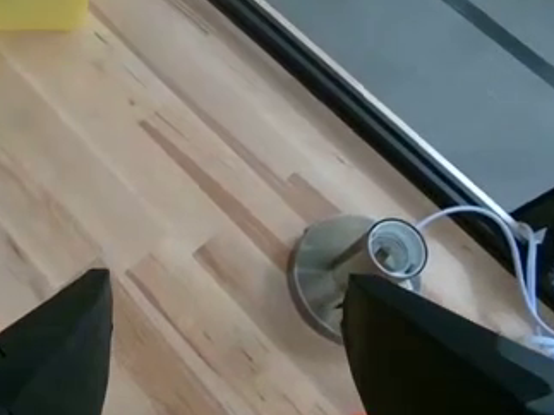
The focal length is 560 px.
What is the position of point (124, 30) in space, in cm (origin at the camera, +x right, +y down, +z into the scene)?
(-14.0, -16.3, 49.0)

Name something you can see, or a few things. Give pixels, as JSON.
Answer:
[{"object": "grey metal cone", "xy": [343, 270]}]

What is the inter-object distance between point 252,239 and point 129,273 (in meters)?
0.100

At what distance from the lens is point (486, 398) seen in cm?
6.9

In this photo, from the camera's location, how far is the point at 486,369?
71 mm

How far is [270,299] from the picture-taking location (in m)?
0.425

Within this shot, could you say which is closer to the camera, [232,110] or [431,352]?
[431,352]

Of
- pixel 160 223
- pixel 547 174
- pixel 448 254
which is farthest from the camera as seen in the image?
pixel 547 174

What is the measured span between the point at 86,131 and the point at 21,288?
0.140 m

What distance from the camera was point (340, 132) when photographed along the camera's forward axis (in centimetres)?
50.6

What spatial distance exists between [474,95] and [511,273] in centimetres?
142.5

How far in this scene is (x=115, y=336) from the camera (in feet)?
1.250

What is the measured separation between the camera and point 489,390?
6.8 centimetres

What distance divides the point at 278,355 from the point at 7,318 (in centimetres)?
19.5

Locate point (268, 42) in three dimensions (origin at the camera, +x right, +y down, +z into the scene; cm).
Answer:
(-1.0, -15.4, 52.1)

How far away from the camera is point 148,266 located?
0.408m

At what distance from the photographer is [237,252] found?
43.3 centimetres

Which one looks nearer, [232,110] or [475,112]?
[232,110]
